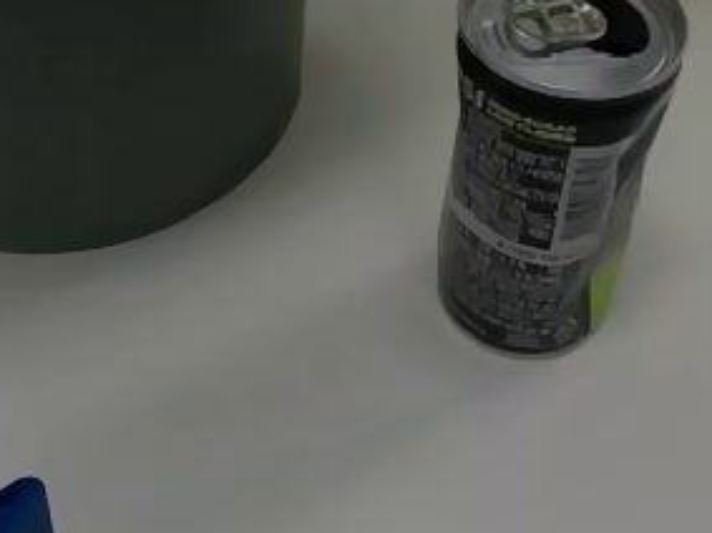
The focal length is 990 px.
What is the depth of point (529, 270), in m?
0.25
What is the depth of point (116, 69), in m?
0.26
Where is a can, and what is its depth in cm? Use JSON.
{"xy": [562, 84], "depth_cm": 21.2}
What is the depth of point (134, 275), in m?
0.30
